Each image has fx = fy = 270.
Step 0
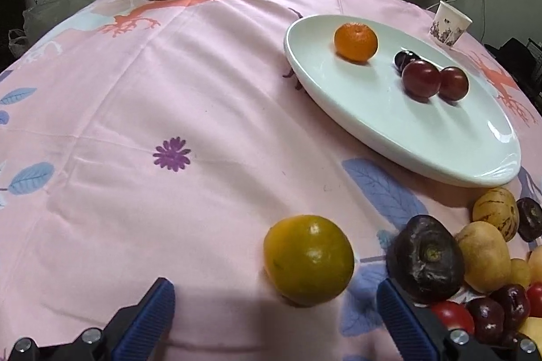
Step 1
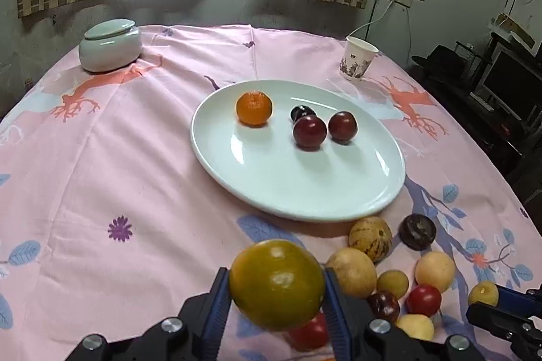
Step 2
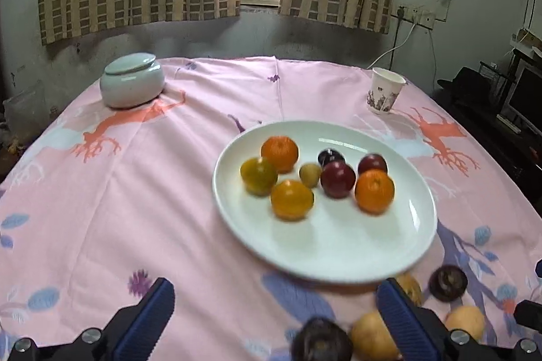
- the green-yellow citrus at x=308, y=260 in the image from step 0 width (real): 4 cm
